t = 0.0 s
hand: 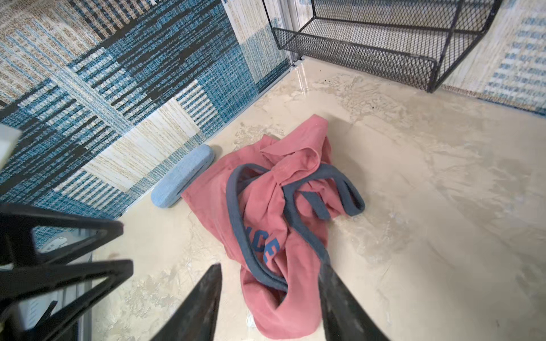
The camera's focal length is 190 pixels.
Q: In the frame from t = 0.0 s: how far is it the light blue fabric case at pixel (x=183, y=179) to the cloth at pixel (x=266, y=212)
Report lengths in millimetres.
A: 228 millimeters
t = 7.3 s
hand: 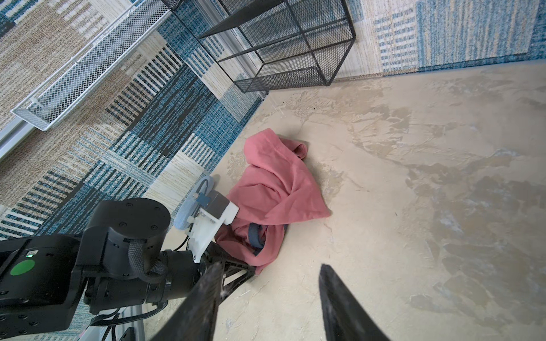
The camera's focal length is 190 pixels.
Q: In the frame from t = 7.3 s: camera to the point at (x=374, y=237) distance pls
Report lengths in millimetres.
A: 259 millimeters
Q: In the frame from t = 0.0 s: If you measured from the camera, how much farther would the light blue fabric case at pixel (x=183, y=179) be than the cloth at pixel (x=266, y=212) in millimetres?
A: 141 millimeters
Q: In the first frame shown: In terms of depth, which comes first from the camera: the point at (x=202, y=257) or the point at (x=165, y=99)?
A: the point at (x=202, y=257)
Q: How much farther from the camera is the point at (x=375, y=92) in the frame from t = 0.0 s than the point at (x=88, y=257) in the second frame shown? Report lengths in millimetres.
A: 203 millimeters
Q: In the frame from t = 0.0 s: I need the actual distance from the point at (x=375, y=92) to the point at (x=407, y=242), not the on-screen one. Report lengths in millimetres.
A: 277 millimeters
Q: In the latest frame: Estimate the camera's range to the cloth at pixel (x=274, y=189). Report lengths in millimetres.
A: 332 millimeters
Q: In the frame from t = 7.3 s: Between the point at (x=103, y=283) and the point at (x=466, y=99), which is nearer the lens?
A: the point at (x=103, y=283)
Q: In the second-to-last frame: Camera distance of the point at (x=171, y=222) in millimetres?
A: 390 millimeters
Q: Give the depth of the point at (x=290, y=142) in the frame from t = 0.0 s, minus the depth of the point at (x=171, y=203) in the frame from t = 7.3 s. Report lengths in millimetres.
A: -339 millimeters
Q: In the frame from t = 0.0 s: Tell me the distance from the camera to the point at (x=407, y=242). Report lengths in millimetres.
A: 240 millimeters
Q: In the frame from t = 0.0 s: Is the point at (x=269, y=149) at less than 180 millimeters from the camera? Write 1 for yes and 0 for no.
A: 0
